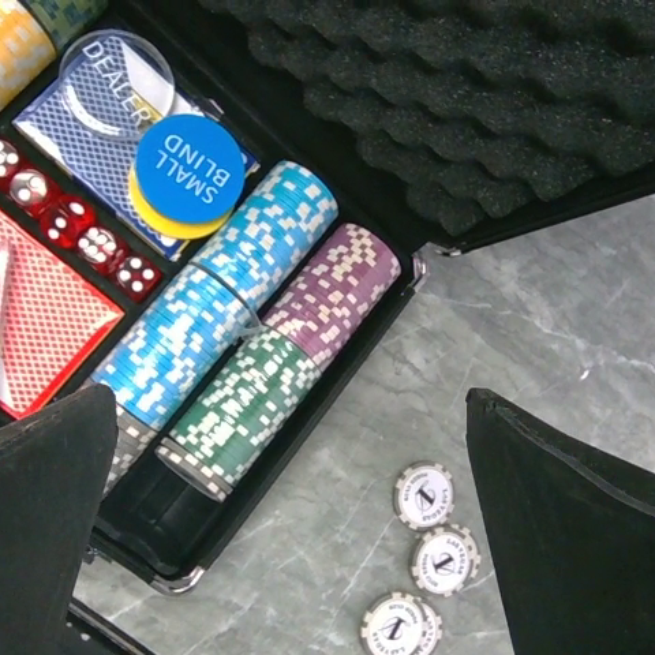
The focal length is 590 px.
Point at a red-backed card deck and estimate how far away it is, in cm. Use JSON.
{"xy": [60, 317], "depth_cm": 26.1}
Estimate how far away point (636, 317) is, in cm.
39.8
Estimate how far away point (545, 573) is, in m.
0.10
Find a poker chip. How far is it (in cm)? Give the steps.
Pixel: (422, 490)
Edge pixels: (424, 463), (424, 530)
Size in the image = 530 - 463 = 67 px
Physical size ≈ 3.8 cm
Distance = focal length · physical size / size in the image = 590 · 3.8 / 67 = 33.5 cm
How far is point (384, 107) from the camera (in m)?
0.26
